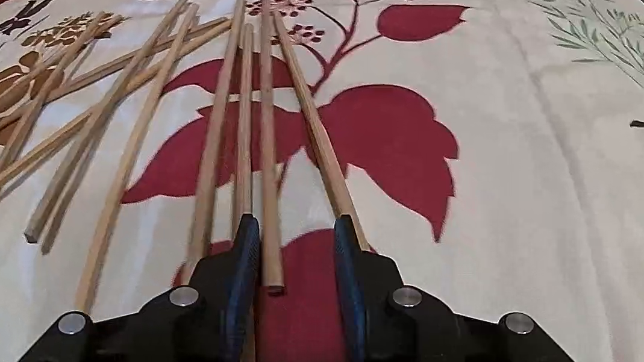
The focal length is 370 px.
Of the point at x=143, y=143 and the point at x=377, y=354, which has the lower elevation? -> The point at x=143, y=143
